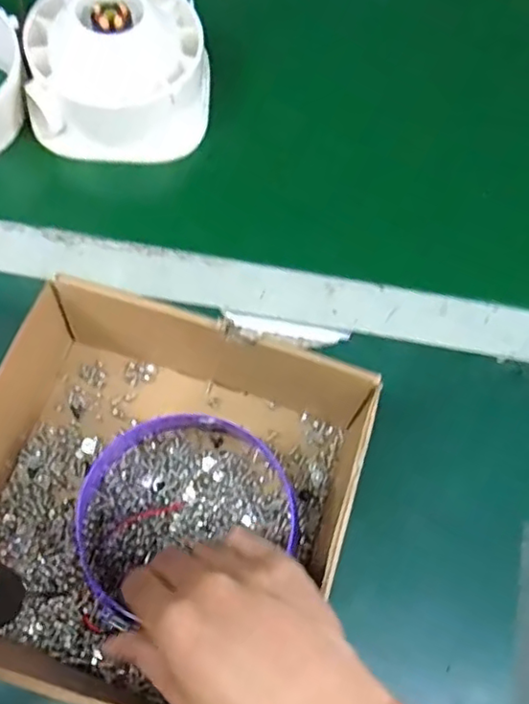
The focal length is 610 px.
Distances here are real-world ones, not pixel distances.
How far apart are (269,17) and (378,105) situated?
14.5 cm

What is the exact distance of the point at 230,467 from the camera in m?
0.372

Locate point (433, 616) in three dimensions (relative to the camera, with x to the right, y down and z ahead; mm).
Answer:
(101, 157, 350)

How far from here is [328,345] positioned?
42.4 centimetres

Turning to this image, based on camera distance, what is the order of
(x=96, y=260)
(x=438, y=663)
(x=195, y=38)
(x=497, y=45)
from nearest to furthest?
(x=438, y=663) → (x=96, y=260) → (x=195, y=38) → (x=497, y=45)

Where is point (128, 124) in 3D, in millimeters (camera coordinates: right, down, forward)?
(-104, -170, 481)

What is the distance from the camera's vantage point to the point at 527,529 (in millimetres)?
383

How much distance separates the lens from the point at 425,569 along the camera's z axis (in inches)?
14.27

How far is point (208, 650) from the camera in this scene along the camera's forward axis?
23.5 cm

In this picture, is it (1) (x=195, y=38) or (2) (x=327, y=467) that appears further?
(1) (x=195, y=38)

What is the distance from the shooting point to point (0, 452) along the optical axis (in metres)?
0.339

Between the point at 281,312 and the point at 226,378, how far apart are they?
6.5cm

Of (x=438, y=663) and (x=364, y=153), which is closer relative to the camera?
(x=438, y=663)

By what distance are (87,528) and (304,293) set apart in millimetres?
216

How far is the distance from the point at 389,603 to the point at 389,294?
21.2 cm

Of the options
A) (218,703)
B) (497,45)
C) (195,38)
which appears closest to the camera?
(218,703)

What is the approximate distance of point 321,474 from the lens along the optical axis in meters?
0.375

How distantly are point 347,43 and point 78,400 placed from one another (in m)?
0.499

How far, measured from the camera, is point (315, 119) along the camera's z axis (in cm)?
71.7

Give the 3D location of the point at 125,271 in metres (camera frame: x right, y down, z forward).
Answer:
(-0.099, -0.055, 0.433)

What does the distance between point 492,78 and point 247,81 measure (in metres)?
0.254

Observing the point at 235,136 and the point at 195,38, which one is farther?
the point at 235,136

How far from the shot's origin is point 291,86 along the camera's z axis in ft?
2.322
